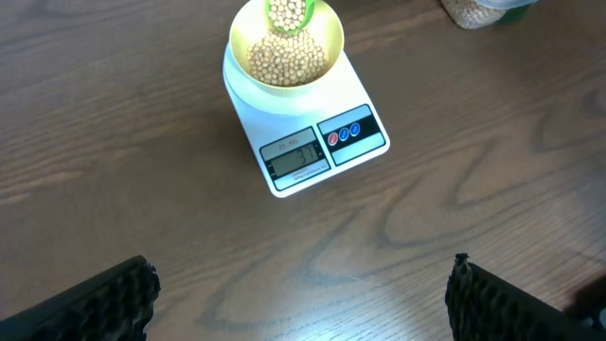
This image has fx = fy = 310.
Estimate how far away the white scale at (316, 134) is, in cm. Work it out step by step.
Real span ≈ 14.9 cm
Edge pixels: (243, 127), (357, 77)
Apparent span = sqrt((357 - 243)^2 + (127 - 77)^2) = 124 px
Depth = focal length * real span / apparent span = 310 * 14.9 / 124 = 37.2 cm
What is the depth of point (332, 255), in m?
0.344
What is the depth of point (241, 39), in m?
0.334
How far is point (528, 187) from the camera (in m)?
0.369
